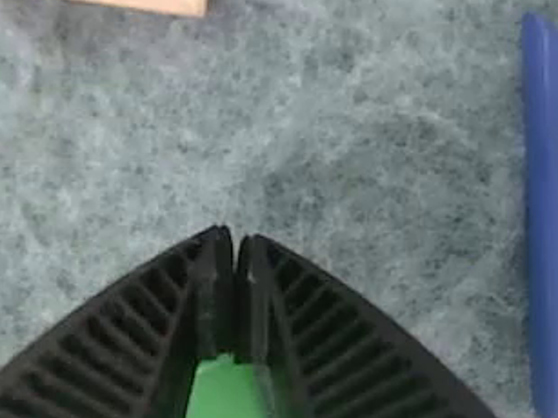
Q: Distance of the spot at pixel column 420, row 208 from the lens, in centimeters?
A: Looks like 13.8 cm.
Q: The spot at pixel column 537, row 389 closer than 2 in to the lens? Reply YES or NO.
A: NO
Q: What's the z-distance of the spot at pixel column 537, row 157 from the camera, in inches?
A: About 5.1 in from the camera.
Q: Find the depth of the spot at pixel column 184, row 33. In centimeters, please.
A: Close to 12.6 cm.
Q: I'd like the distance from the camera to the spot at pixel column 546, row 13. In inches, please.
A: Roughly 5.1 in.
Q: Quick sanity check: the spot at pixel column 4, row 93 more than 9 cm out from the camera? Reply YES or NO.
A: YES
